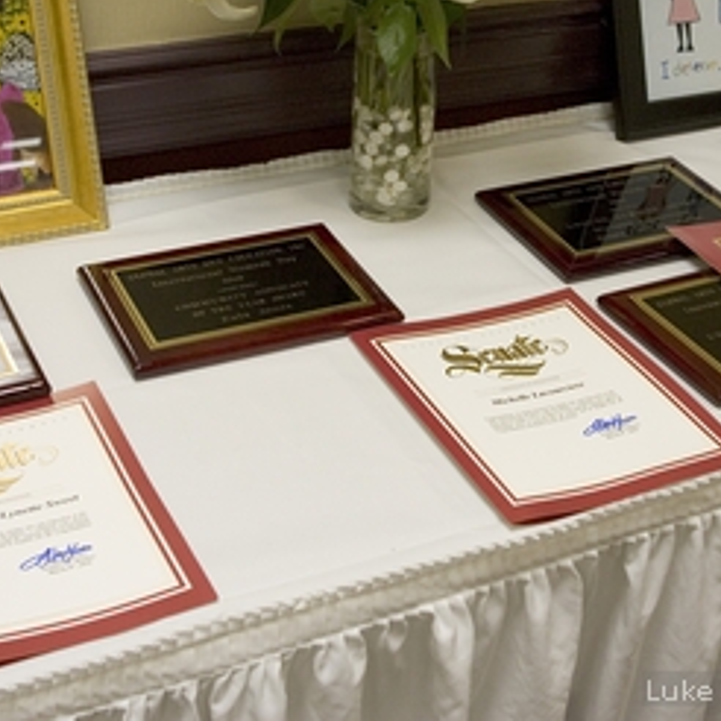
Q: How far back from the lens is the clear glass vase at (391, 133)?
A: 2.25 metres
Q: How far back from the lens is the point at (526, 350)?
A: 2.08 metres
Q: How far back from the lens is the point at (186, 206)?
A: 2.32 metres
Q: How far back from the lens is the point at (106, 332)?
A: 2.09 metres
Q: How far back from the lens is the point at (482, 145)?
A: 2.51 metres
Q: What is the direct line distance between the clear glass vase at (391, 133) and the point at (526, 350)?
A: 0.30 metres
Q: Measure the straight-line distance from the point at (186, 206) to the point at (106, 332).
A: 0.27 metres
